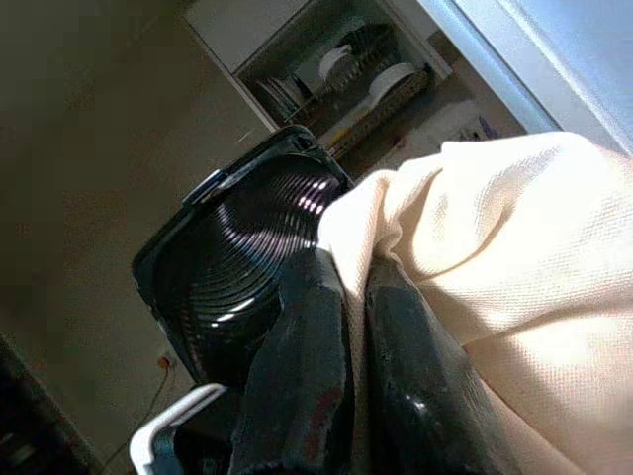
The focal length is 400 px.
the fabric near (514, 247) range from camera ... 0.09 metres.
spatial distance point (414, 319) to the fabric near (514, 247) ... 0.04 metres.
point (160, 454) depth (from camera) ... 0.15 metres.
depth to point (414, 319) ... 0.07 metres.
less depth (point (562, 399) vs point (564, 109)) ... Point (562, 399).
